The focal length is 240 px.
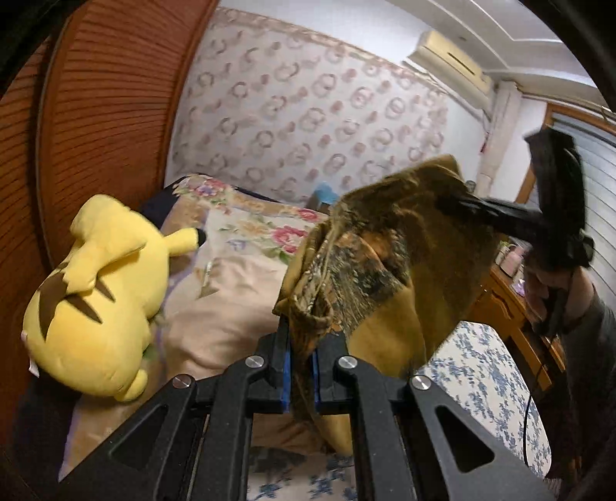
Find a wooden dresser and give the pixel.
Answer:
(512,305)

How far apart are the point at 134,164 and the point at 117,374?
760 millimetres

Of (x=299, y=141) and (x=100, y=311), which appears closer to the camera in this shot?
(x=100, y=311)

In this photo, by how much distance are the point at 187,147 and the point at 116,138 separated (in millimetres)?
1395

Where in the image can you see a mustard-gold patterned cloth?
(389,270)

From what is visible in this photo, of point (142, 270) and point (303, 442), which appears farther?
point (142, 270)

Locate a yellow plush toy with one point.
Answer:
[96, 297]

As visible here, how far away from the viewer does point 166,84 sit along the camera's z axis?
62.2 centimetres

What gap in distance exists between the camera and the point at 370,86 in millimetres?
1512

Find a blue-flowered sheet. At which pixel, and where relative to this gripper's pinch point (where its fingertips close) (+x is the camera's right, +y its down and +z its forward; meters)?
(481,382), offset (0.316, 0.180, 0.152)

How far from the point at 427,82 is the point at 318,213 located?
5.345ft

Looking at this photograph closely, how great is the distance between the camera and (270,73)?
1.422 metres

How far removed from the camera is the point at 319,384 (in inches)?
2.77

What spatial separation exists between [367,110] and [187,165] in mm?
1604

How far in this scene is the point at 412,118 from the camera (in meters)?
1.646

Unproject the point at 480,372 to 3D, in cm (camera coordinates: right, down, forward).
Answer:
(32.4, 20.5, 30.0)

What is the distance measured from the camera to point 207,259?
708mm

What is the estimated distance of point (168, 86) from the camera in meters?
0.643

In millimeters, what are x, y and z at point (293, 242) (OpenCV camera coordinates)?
(-31, -74, 1050)

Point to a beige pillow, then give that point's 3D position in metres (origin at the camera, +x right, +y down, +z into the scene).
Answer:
(216, 308), at (-0.084, 0.049, 0.223)

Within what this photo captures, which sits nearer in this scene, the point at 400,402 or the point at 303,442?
the point at 400,402

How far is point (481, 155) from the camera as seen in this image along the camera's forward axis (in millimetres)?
1717
